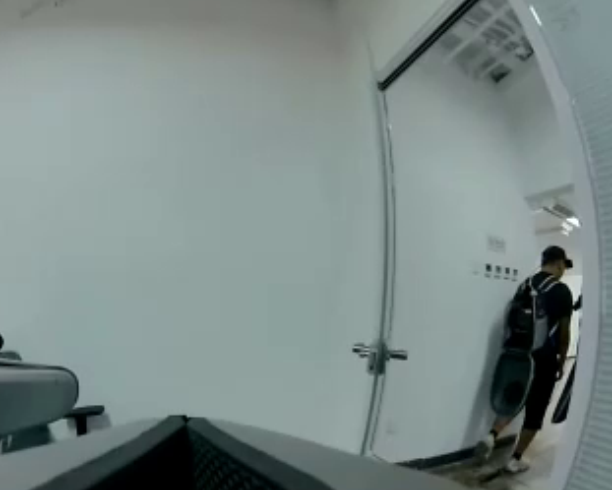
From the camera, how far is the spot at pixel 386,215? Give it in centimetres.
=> 151.5
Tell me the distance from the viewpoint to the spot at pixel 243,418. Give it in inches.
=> 52.6
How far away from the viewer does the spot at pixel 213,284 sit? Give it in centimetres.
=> 137.5
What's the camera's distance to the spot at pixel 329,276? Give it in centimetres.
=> 160.7
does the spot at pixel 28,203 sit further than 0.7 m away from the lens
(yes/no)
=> Yes
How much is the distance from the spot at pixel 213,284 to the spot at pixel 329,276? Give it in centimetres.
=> 60.8
